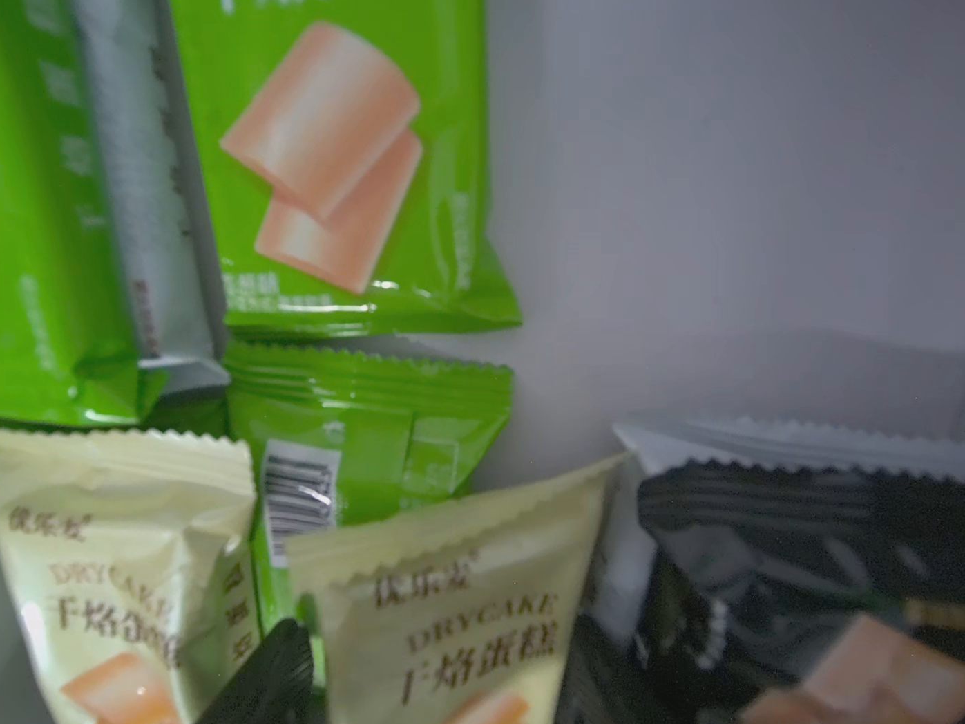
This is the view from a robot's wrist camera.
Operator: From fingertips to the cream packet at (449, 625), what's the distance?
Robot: The Euclidean distance from the gripper fingertips to the cream packet at (449, 625) is 2.5 cm.
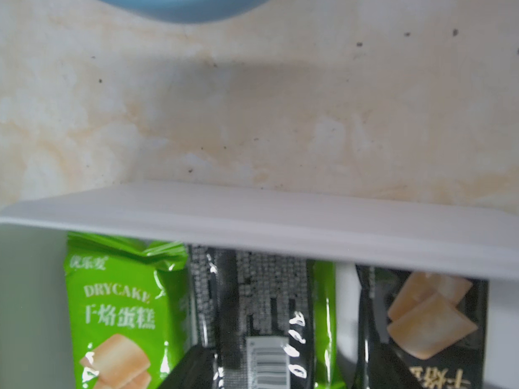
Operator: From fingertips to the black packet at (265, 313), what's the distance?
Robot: The Euclidean distance from the gripper fingertips to the black packet at (265, 313) is 1.3 cm.
